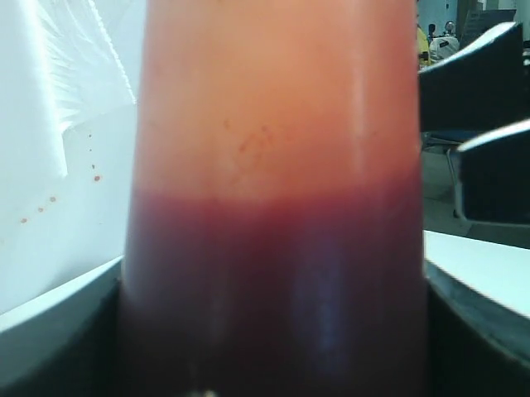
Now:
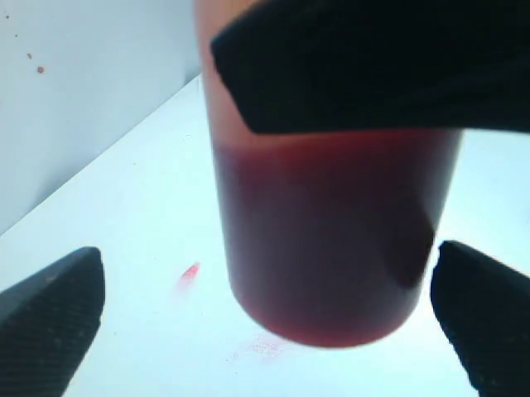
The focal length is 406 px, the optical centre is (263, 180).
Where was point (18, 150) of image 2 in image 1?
[53, 239]
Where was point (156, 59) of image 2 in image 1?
hidden
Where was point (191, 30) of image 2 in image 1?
hidden
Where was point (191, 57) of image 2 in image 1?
hidden
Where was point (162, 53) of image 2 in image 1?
hidden
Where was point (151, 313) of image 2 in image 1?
out of view
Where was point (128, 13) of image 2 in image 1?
hidden
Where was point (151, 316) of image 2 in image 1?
out of view
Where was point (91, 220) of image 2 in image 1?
hidden
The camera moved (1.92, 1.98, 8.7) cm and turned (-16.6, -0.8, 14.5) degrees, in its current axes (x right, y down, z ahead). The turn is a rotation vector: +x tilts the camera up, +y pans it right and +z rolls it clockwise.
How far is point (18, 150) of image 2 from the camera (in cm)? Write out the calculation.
Match in image 1: (53, 239)
Lens distortion: small
Without the rotation = (53, 239) rotated by (16.6, 0.8, -14.5) degrees = (70, 171)
Shift in x = 70 - 18 = 52 px
Pixels from centre = 70 - 263 = -193 px
Depth = (focal length · move right - pixels from centre · move ahead) / shift = (406 · 1.92 - (-193) · 8.7) / 52 = (779.52 - (-1679.1)) / 52 = 2458.62 / 52 = 47.3 cm
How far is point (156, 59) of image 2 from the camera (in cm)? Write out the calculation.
Match in image 1: hidden, so can't triangulate
Estimated depth ≈ 62.5 cm
